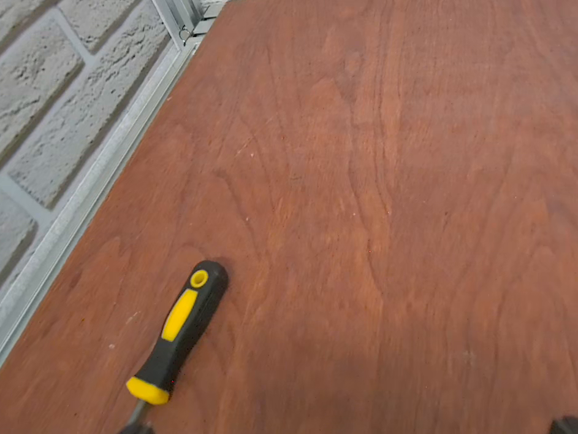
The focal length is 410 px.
How big is the depth gap between the spot at (183,8) and the spot at (215,162)?
About 0.164 metres.
How big is the depth gap between the spot at (75,180) and the spot at (113,207)?
About 0.079 metres.
How big is the depth gap between the spot at (54,75) and the spot at (420,41)?
About 0.056 metres.
What's the camera depth reading for the spot at (182,430)?
About 0.183 metres.
Please determine how far apart the spot at (113,207) and the spot at (54,75) are.
About 0.130 metres.
Can you measure the spot at (215,162) to the spot at (420,41)?
About 0.171 metres.
What is the true 3D distance from the spot at (183,8) to the spot at (182,430)?
About 0.397 metres.
